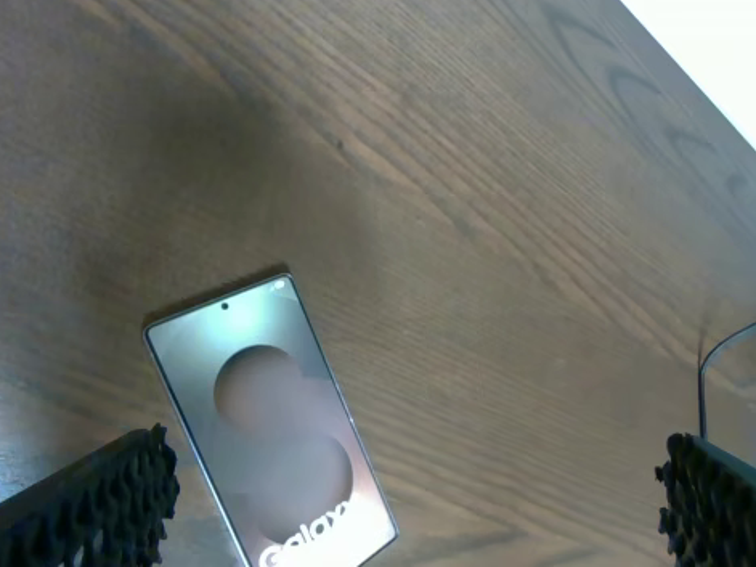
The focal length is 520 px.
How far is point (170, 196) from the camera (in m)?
0.260
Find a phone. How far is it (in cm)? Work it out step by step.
Location: (244, 371)
Endpoints: (201, 467), (346, 405)
Span in the image = sqrt((346 - 201)^2 + (467 - 405)^2) = 158 px
True span ≈ 7.8 cm
Depth = focal length * true span / span in the image = 520 * 7.8 / 158 = 25.7 cm
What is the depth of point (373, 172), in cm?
33.2
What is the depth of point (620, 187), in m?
0.492
